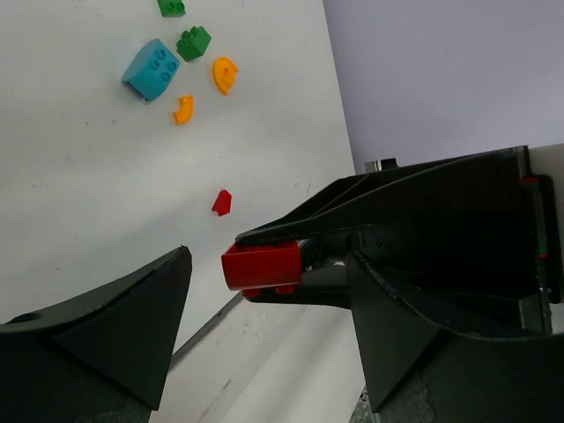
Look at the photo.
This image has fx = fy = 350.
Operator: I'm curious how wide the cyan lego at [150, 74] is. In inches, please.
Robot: 1.8
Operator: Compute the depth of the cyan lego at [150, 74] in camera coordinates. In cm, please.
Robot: 35.3
